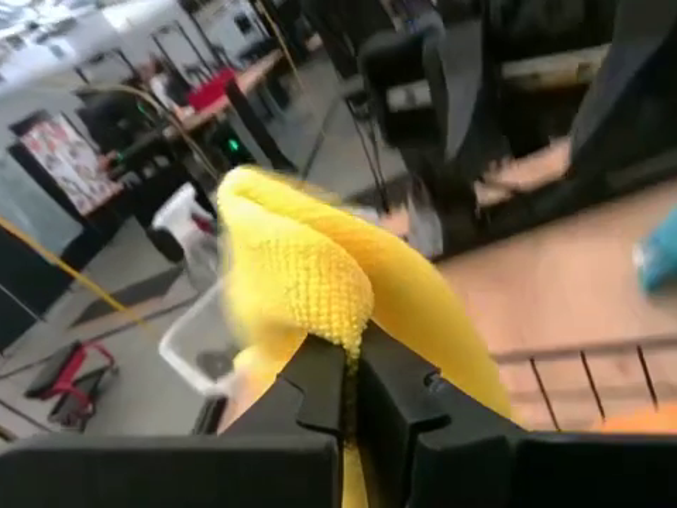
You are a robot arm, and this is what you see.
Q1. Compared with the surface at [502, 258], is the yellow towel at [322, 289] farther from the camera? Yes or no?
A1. no

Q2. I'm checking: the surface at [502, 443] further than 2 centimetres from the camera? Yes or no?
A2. yes

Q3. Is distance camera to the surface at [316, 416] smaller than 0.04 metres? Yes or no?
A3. no

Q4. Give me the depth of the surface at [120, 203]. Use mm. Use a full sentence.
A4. The surface at [120, 203] appears at a camera distance of 4168 millimetres.

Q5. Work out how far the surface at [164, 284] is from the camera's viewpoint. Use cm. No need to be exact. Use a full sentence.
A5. The distance between the lens and the surface at [164, 284] is 408 centimetres.

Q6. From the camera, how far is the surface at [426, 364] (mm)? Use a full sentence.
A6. From the lens, the surface at [426, 364] is about 77 millimetres away.

